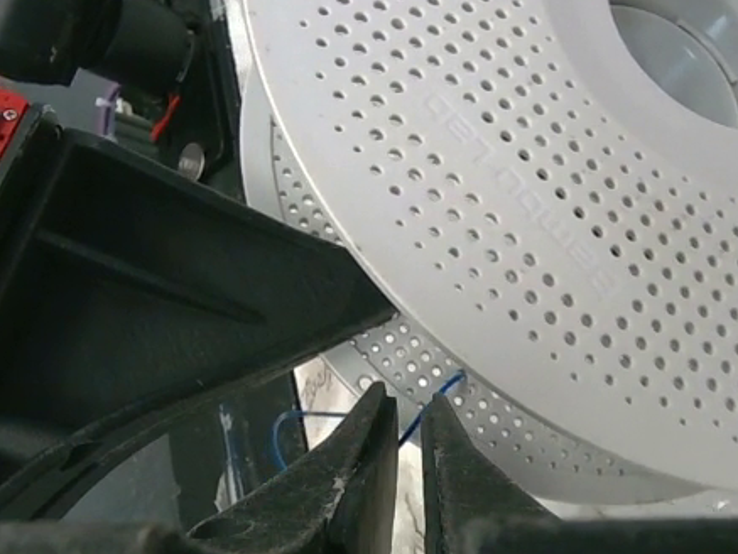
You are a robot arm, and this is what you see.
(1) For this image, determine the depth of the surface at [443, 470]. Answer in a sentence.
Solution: Measured from the camera, the surface at [443, 470] is 9.6cm away.
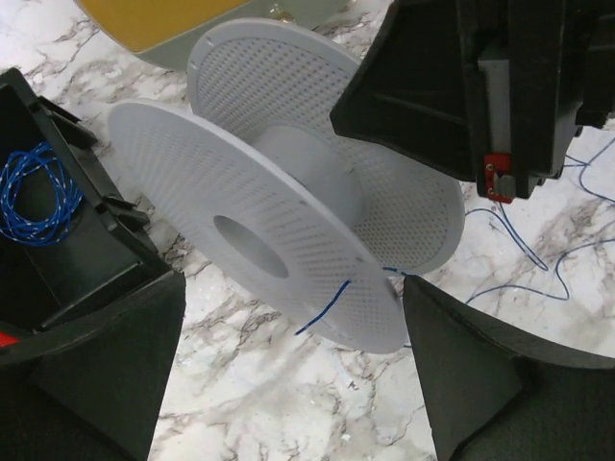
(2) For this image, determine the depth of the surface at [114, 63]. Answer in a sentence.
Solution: Measured from the camera, the surface at [114, 63] is 35.1cm away.
